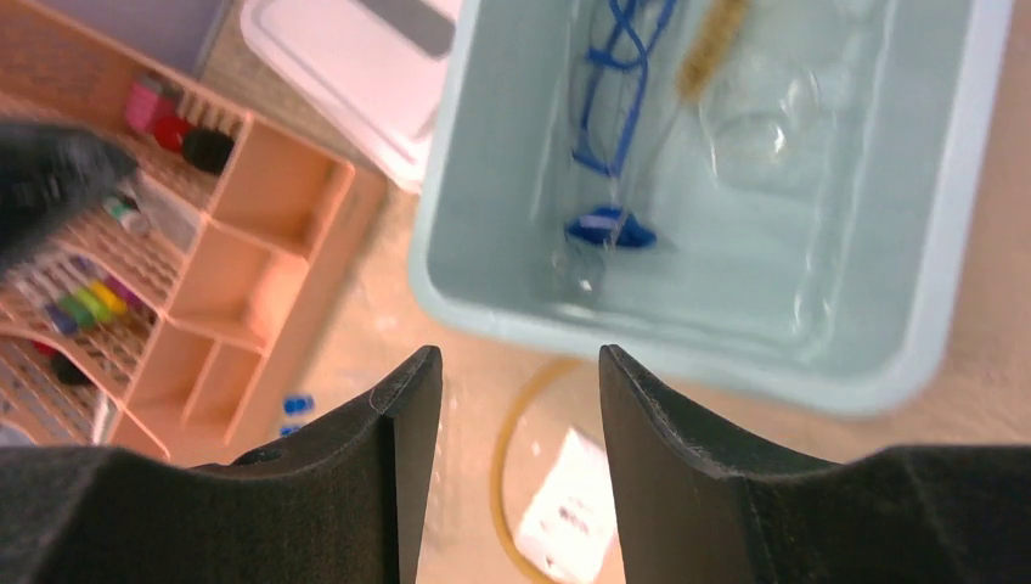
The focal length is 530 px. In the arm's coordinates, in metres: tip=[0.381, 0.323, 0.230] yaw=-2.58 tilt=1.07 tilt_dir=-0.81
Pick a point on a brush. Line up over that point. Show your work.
Brush: pixel (721, 29)
Where the gripper would land: (583, 361)
Offset right in the image ≈ 0.065 m
Offset up in the image ≈ 0.216 m
Image right, in the arm's axes = (cos(yaw), sin(yaw)) = (cos(-2.58), sin(-2.58)) = (-0.846, -0.533)
Image up, in the arm's axes = (-sin(yaw), cos(yaw)) = (0.533, -0.846)
Move = offset right × image right + offset up × image up = 0.065 × (-0.846, -0.533) + 0.216 × (0.533, -0.846) = (0.060, -0.217) m
New position = tip + move = (0.381, 0.323) + (0.060, -0.217) = (0.441, 0.106) m
Distance to move = √(0.060² + (-0.217)²) = 0.225 m
Lined up to begin with (within 0.02 m)? 0.225 ≥ 0.02, so no
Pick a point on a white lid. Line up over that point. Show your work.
White lid: pixel (359, 51)
Where the gripper would land: (583, 361)
Offset right in the image ≈ -0.216 m
Offset up in the image ≈ 0.261 m
Image right, in the arm's axes = (cos(yaw), sin(yaw)) = (cos(-2.58), sin(-2.58)) = (-0.846, -0.533)
Image up, in the arm's axes = (-sin(yaw), cos(yaw)) = (0.533, -0.846)
Move = offset right × image right + offset up × image up = -0.216 × (-0.846, -0.533) + 0.261 × (0.533, -0.846) = (0.322, -0.106) m
New position = tip + move = (0.381, 0.323) + (0.322, -0.106) = (0.703, 0.217) m
Distance to move = √(0.322² + (-0.106)²) = 0.339 m
Lined up to begin with (within 0.02 m)? 0.339 ≥ 0.02, so no
